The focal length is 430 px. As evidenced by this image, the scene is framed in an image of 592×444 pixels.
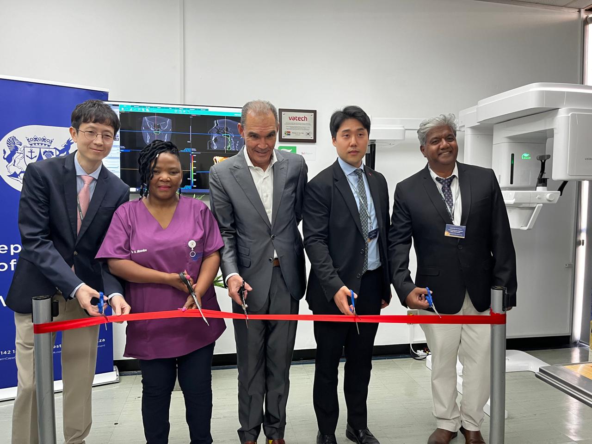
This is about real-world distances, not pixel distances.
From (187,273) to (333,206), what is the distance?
2.49ft

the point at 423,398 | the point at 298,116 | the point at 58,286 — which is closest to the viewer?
the point at 58,286

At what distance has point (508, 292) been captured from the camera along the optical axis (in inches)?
85.3

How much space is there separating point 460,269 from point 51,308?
181 cm

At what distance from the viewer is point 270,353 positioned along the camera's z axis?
214cm

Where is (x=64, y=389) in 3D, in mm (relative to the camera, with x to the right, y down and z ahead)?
(-1072, 778, 2016)

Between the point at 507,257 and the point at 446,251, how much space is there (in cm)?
30

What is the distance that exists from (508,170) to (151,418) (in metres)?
2.65

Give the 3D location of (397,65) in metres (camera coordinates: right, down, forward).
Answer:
(0.85, -1.31, 3.64)

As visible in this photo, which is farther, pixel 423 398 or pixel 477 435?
pixel 423 398

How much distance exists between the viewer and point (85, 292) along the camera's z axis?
1.80 m

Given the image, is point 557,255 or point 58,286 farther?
point 557,255

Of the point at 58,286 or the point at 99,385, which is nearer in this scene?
the point at 58,286

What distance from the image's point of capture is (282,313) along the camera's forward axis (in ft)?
6.97

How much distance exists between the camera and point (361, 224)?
6.95 feet

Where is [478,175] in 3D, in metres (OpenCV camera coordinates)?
(0.93, -0.23, 2.21)

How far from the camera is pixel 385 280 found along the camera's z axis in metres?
2.20

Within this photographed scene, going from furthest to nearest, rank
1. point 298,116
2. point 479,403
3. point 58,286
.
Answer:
point 298,116 → point 479,403 → point 58,286

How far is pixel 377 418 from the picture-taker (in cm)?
267

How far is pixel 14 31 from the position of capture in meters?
3.07

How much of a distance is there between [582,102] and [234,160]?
7.05ft

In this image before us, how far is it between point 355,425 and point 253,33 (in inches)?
112

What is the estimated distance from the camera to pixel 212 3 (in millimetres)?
3322
